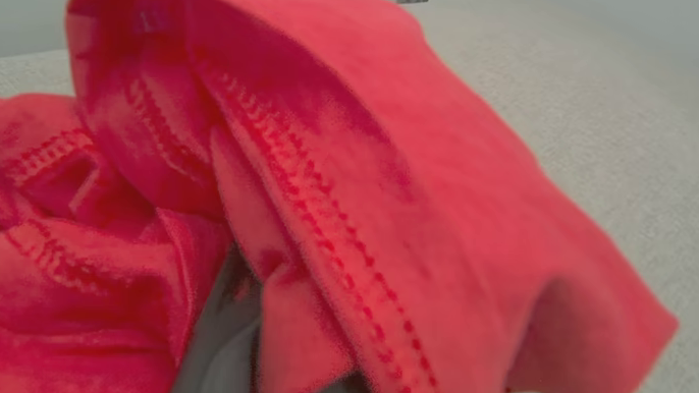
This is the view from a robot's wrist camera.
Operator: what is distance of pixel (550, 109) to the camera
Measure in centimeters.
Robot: 43.0
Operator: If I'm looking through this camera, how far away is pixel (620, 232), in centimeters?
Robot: 32.9
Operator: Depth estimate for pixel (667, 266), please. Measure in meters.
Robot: 0.325
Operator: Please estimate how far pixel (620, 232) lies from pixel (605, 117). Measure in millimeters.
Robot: 171
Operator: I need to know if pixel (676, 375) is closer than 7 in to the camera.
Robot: No.
